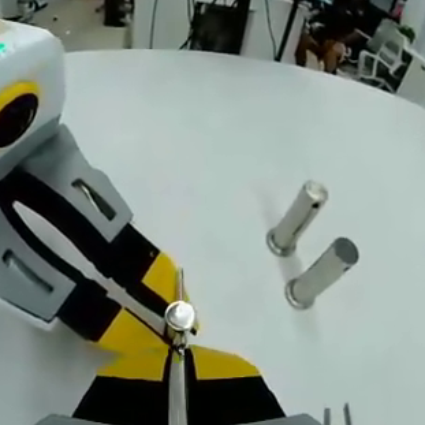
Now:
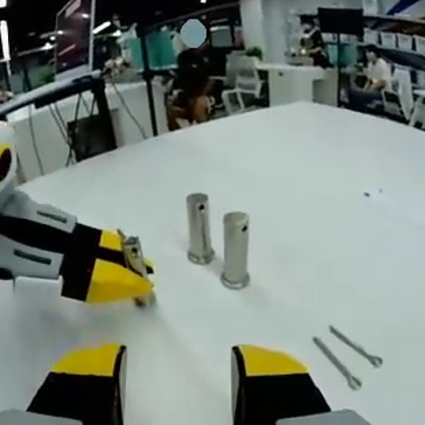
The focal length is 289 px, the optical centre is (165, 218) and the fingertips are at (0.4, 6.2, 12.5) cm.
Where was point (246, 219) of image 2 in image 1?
[355, 262]
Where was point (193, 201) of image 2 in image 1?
[311, 191]
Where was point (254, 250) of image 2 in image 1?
[337, 285]
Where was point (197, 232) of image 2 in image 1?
[294, 221]
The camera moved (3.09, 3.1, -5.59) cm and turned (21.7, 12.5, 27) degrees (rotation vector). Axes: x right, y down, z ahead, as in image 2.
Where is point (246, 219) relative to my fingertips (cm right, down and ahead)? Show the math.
In image 1: (355, 262)
Lens distortion: too large to triangulate
Estimated depth ≈ 20.8 cm
Right of the camera ≈ 6.0 cm
Down from the camera ≈ 0.0 cm
Offset = (right, down, depth) - fingertips = (6.0, 0.0, 20.8) - (0.4, 6.2, 12.5) = (5.6, -6.2, 8.3) cm
Would the fingertips close on that exact spot? no
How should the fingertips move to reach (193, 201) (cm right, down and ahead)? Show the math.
In image 1: (311, 191)
Lens distortion: too large to triangulate
Estimated depth ≈ 24.4 cm
Right of the camera = (x - centre x) × depth / focal length = (193 - 165) × 24.4 / 289 = 2.4 cm
Down from the camera = (y - centre y) × depth / focal length = (201 - 218) × 24.4 / 289 = -1.4 cm
Offset = (right, down, depth) - fingertips = (2.4, -1.4, 24.4) - (0.4, 6.2, 12.5) = (2.0, -7.6, 11.9) cm
Would the fingertips close on that exact spot? no
